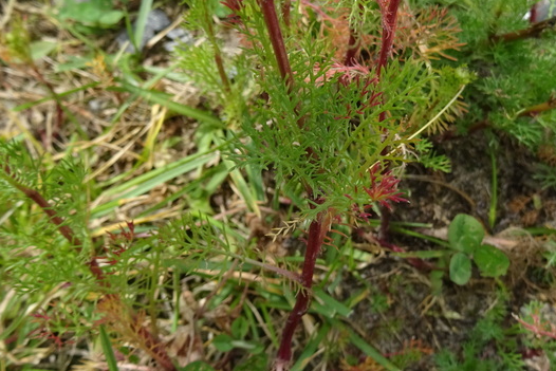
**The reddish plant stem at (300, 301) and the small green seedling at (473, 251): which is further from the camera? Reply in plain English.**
Between the small green seedling at (473, 251) and the reddish plant stem at (300, 301), the one that lies farther from the camera is the small green seedling.

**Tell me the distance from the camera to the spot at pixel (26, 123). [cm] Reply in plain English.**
The distance between the lens and the spot at pixel (26, 123) is 36.4 centimeters.

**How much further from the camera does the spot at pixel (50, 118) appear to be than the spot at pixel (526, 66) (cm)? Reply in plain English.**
From the camera, the spot at pixel (50, 118) is more distant than the spot at pixel (526, 66) by 5.6 centimeters.

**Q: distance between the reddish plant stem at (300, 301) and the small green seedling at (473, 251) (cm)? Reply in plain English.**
The small green seedling at (473, 251) lies at a distance from the reddish plant stem at (300, 301) of about 9.1 centimeters.

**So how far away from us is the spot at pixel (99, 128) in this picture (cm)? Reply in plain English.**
The estimated depth of the spot at pixel (99, 128) from the camera is 36.3 centimeters.

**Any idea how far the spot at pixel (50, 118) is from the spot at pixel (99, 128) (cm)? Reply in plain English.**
Straight-line distance, the spot at pixel (50, 118) to the spot at pixel (99, 128): 2.8 centimeters.

